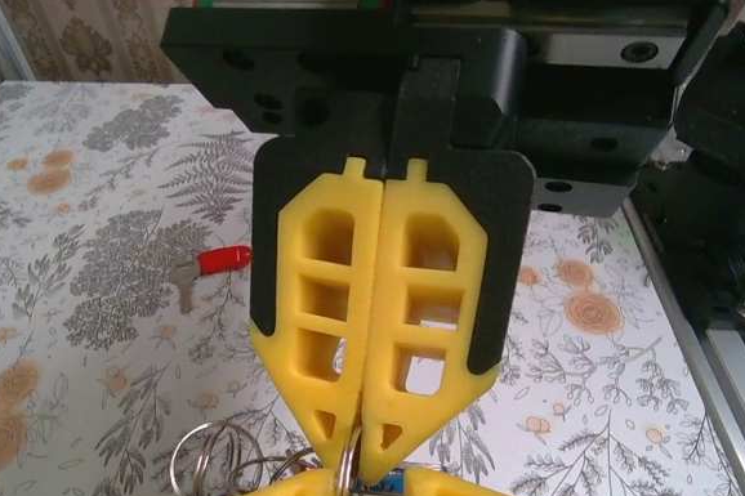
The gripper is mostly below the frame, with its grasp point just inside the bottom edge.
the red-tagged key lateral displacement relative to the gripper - 0.103 m left
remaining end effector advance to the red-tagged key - 0.298 m
